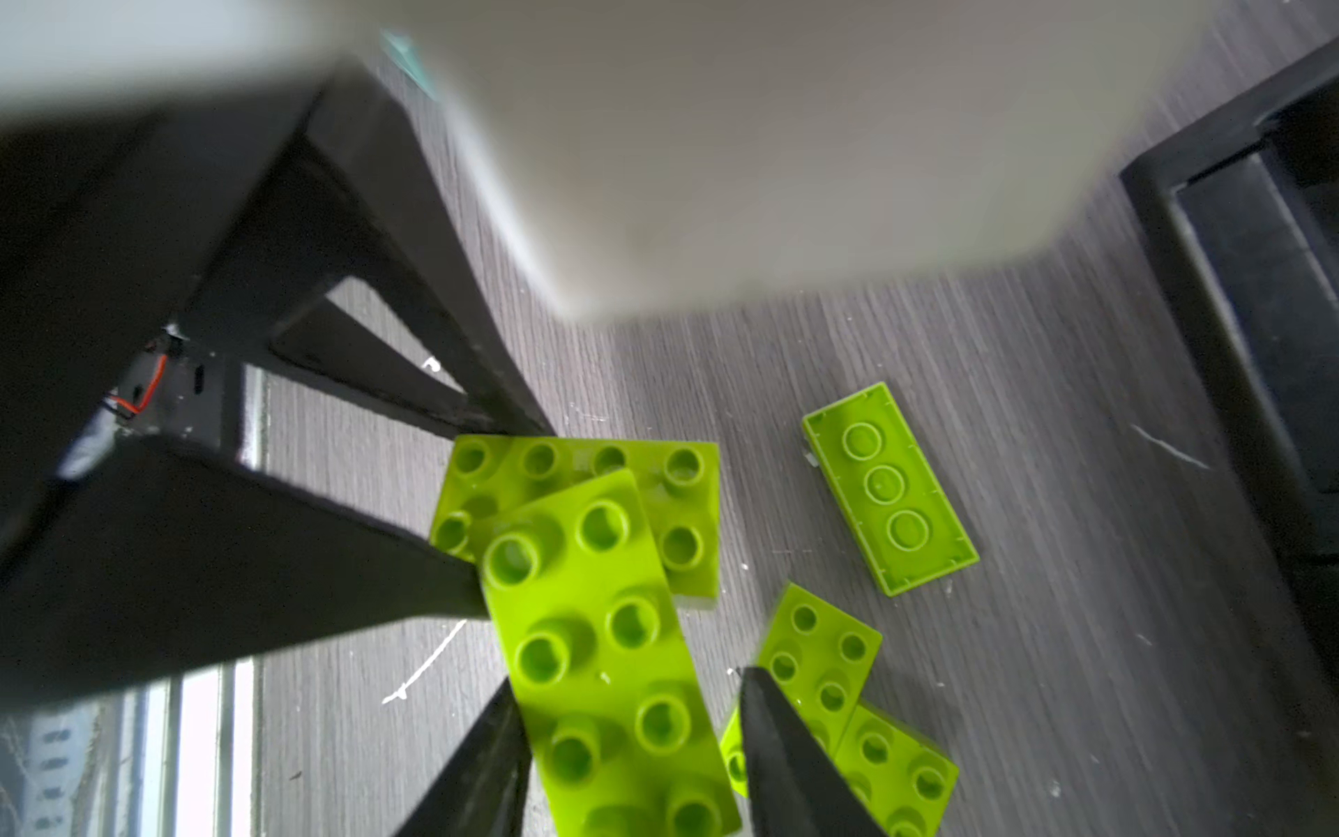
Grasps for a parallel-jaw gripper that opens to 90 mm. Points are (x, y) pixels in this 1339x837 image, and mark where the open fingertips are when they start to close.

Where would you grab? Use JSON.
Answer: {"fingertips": [[806, 518], [948, 457]]}

